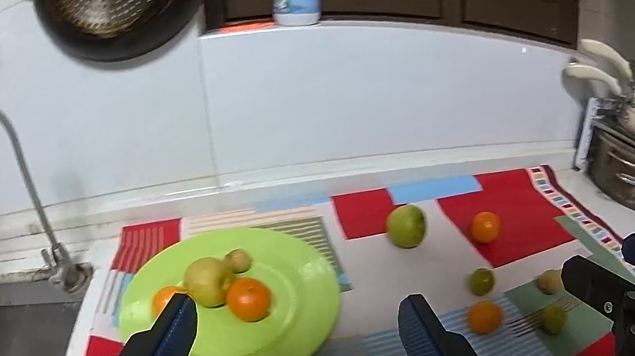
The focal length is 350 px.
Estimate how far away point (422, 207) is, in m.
0.469
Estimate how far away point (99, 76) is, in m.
0.359
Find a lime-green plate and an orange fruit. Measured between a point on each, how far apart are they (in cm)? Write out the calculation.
Lime-green plate: pixel (233, 354), depth ≈ 28.3 cm
Orange fruit: pixel (249, 295), depth ≈ 30.2 cm
Gap across the image ≈ 5.2 cm
Depth gap = 30.2 − 28.3 = 1.9 cm
Total distance = √(gap across the image² + depth gap²) = √(5.2² + 1.9²) = 5.5 cm
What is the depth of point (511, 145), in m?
0.538
